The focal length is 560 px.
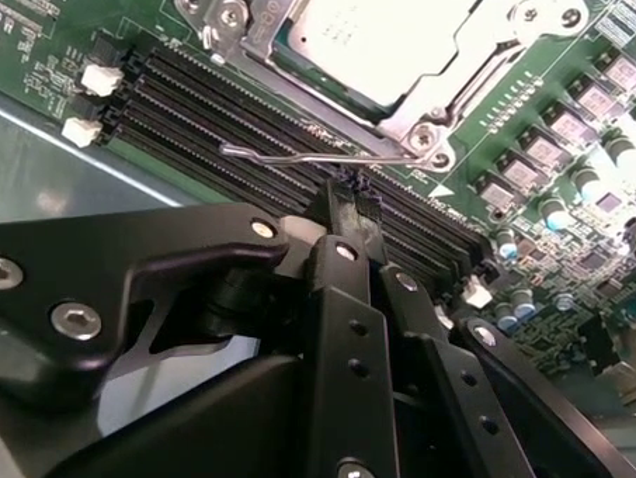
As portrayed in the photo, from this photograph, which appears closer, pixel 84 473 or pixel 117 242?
pixel 84 473

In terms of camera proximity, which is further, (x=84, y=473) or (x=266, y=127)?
(x=266, y=127)

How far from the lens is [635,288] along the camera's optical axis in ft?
0.72

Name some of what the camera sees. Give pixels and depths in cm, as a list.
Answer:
- cpu cover [445,97]: 17.0 cm

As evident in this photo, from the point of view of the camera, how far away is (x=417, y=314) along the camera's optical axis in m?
0.12

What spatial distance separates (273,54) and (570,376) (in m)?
0.18

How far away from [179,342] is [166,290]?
0.01 m

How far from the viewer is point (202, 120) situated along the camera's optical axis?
0.602 ft

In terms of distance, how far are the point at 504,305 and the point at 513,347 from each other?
11.2 cm

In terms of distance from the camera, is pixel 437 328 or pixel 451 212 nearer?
pixel 437 328

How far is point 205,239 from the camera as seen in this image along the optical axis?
0.10 m

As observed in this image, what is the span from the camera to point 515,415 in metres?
0.10

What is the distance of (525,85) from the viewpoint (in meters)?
0.17

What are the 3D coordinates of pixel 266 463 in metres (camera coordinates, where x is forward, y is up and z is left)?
(0.069, -0.028, 0.007)

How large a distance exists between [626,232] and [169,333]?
6.81 inches

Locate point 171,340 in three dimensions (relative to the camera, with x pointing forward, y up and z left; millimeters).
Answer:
(103, -19, 27)

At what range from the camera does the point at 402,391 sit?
9.9 centimetres

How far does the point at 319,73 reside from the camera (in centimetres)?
17.1
